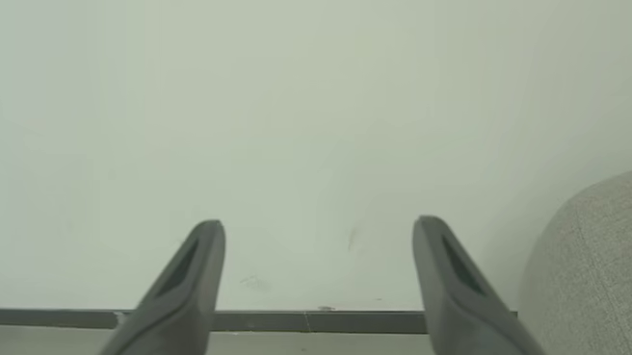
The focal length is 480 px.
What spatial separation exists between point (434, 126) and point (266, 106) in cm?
19.4

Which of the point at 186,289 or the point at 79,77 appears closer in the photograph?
the point at 186,289

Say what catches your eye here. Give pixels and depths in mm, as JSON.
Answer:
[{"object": "seat", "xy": [630, 314], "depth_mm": 288}]

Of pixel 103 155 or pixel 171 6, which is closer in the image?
pixel 171 6

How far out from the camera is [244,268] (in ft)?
2.408

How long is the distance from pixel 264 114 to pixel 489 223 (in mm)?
306

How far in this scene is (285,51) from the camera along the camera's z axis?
1.749ft

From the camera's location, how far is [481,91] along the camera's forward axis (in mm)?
513

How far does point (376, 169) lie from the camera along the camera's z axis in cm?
59.0

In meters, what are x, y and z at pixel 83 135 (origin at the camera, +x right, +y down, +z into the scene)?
(-0.320, -0.059, 0.654)

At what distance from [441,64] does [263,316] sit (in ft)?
1.616

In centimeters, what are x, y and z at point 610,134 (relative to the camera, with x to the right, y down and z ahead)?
(30.3, -4.4, 50.9)

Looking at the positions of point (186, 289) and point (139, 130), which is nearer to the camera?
point (186, 289)

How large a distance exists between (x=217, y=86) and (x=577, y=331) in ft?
1.441

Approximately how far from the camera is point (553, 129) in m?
0.518

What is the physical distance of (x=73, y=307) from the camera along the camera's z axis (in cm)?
88.4

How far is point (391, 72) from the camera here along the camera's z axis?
0.521 m

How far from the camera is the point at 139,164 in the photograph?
663mm
